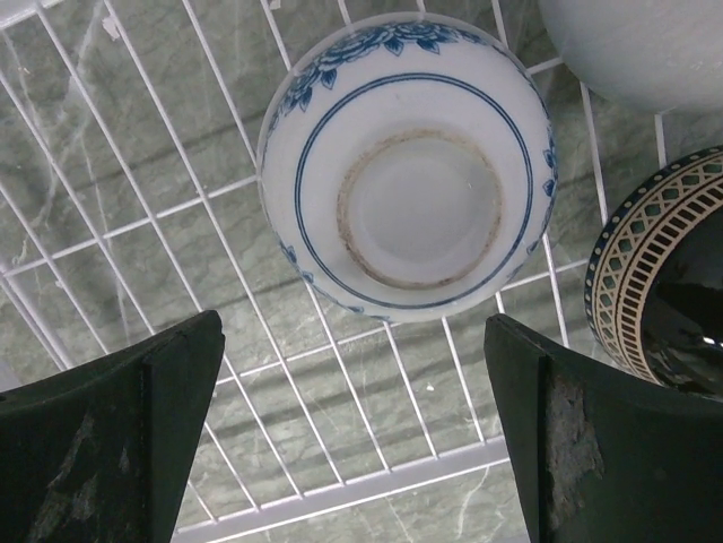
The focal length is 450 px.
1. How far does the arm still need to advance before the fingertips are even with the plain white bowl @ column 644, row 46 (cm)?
5.5 centimeters in the pointing direction.
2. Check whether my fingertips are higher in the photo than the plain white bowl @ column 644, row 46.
No.
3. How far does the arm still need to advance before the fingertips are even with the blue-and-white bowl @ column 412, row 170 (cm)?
2.9 centimeters in the pointing direction.
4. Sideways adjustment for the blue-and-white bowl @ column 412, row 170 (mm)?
Should be 16 millimeters right.
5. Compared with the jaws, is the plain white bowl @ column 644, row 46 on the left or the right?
Right!
